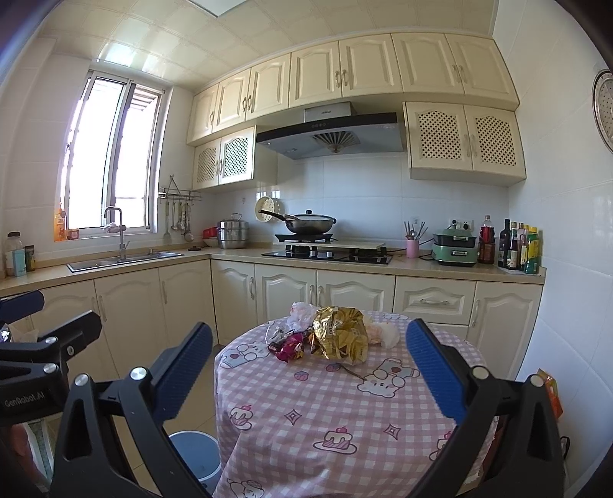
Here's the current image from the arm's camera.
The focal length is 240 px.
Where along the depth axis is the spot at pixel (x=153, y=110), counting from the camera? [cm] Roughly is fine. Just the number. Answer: 154
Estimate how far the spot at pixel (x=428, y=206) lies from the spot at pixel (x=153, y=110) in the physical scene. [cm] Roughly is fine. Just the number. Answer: 250
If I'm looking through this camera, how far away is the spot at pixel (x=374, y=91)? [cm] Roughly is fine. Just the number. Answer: 111
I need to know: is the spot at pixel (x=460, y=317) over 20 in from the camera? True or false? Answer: True.
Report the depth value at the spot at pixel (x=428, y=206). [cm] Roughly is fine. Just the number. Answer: 146
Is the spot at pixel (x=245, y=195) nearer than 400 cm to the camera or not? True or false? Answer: True.
